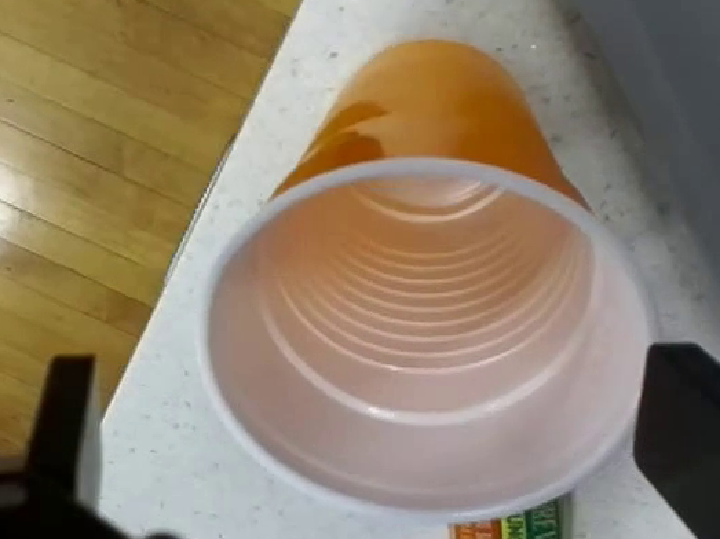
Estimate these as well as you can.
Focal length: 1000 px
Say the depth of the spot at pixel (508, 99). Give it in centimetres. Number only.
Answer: 26.7
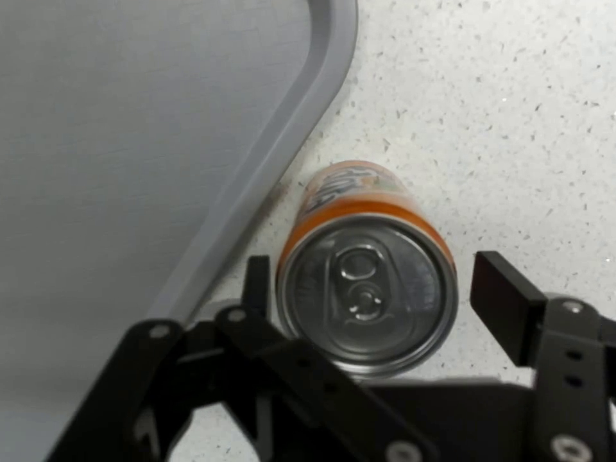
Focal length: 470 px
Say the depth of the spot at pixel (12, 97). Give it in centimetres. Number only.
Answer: 23.1
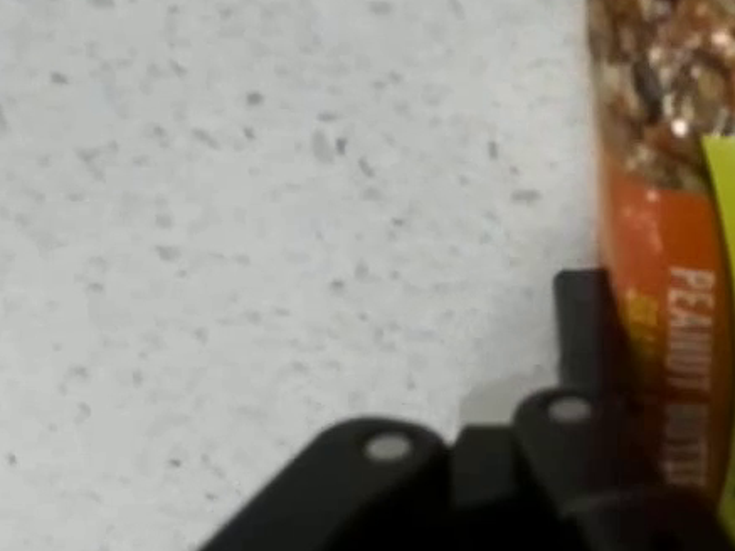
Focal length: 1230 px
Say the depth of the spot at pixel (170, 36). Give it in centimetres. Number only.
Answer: 17.4
